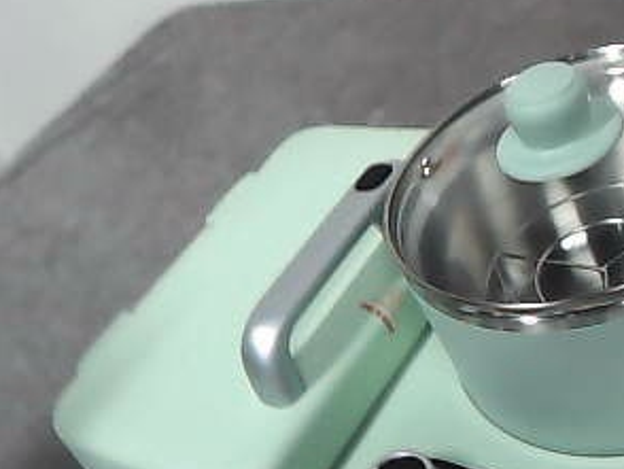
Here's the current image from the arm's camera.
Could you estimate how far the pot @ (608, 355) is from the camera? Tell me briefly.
I'd estimate 0.340 m.
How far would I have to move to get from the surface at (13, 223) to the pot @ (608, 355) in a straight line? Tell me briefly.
I get 0.662 m.
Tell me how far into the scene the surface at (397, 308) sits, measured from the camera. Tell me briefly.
Looks like 0.460 m.
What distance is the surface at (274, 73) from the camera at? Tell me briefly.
That's 0.891 m.
